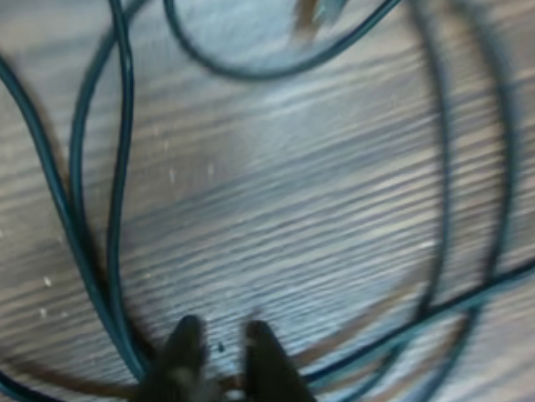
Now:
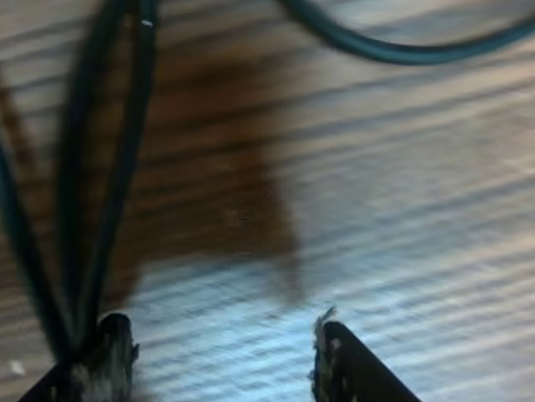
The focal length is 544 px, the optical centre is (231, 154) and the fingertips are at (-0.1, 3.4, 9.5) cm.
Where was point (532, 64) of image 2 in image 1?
[330, 78]
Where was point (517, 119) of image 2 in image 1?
[329, 108]
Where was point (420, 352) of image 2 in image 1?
[293, 257]
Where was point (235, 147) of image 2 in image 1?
[170, 135]
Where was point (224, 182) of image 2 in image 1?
[165, 155]
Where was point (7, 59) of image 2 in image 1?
[44, 92]
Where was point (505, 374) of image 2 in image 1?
[349, 269]
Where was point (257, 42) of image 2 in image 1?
[178, 74]
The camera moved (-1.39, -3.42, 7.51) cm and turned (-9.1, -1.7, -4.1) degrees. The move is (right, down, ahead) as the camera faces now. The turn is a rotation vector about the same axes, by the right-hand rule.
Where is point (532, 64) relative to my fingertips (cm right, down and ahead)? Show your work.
Same point in image 1: (330, 78)
Lens distortion: small
Without the rotation = (330, 78) rotated by (9.1, 1.7, 4.1) degrees = (359, -5)
Parallax in x = 359 - 532 = -173 px
Pixels from centre = 359 - 231 = 128 px
Depth = (focal length · move right - pixels from centre · move ahead) / parallax = (544 · (-1.39) - 128 · 7.51) / (-173) = (-756.16 - 961.28) / (-173) = -1717.44 / (-173) = 9.9 cm
Right of the camera = (x - centre x) · depth / focal length = (532 - 231) · 9.9 / 544 = 5.5 cm
Down from the camera = (y - centre y) · depth / focal length = (64 - 154) · 9.9 / 544 = -1.6 cm
Offset = (right, down, depth) - fingertips = (5.5, -1.6, 9.9) - (-0.1, 3.4, 9.5) = (5.6, -5.0, 0.4) cm
Would closing now pinch that exact spot? no
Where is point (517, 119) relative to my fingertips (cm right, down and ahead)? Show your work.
Same point in image 1: (329, 108)
Lens distortion: small
Without the rotation = (329, 108) rotated by (9.1, 1.7, 4.1) degrees = (355, 27)
Parallax in x = 355 - 517 = -162 px
Pixels from centre = 355 - 231 = 124 px
Depth = (focal length · move right - pixels from centre · move ahead) / parallax = (544 · (-1.39) - 124 · 7.51) / (-162) = (-756.16 - 931.24) / (-162) = -1687.4 / (-162) = 10.4 cm
Right of the camera = (x - centre x) · depth / focal length = (517 - 231) · 10.4 / 544 = 5.5 cm
Down from the camera = (y - centre y) · depth / focal length = (119 - 154) · 10.4 / 544 = -0.7 cm
Offset = (right, down, depth) - fingertips = (5.5, -0.7, 10.4) - (-0.1, 3.4, 9.5) = (5.6, -4.1, 0.9) cm
Would closing now pinch that exact spot? no
